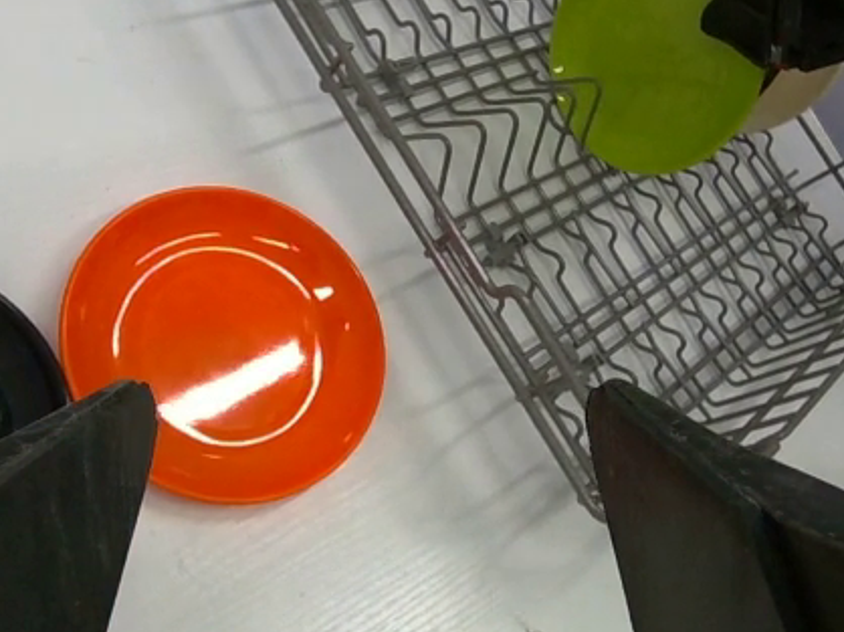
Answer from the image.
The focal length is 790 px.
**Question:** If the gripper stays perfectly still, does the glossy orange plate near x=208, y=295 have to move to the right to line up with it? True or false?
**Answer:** True.

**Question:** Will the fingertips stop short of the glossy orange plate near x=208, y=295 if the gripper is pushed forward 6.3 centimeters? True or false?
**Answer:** True.

